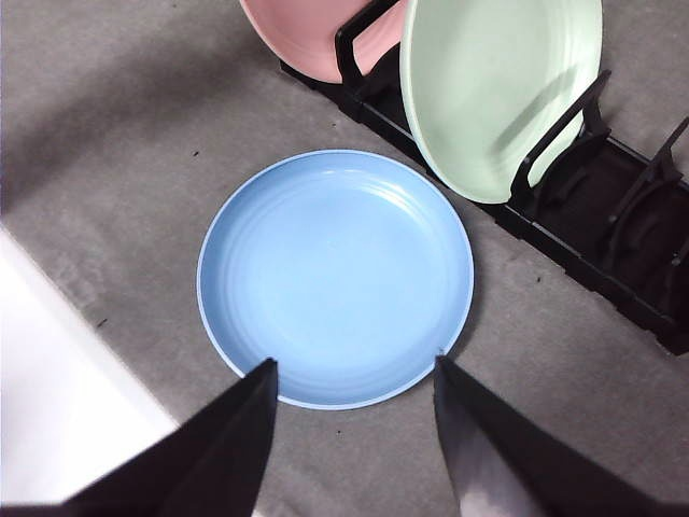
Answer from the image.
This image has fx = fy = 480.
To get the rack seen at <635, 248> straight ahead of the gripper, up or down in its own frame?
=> down
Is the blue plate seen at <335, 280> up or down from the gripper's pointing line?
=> down
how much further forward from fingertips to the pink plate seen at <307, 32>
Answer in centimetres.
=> 34.0
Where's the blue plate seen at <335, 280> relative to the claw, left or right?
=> left
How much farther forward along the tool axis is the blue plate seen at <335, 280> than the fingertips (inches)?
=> 9.2
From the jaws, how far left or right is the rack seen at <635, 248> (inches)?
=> right 8.2
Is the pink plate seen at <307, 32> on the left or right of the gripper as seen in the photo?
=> left
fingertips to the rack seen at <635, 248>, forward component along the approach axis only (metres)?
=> 0.234
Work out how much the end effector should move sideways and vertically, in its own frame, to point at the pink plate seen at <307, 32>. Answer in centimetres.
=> left 3.8, then up 9.9
